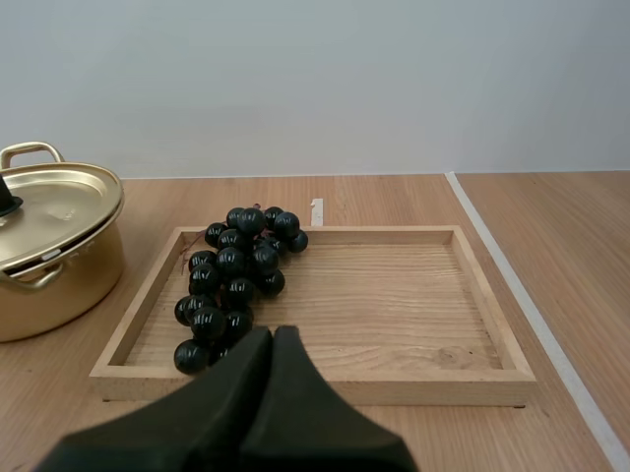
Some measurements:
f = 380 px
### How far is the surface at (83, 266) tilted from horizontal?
78°

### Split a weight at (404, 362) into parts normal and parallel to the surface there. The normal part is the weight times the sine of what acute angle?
89°

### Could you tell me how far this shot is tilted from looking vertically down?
55°

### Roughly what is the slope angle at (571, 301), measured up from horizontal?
0°

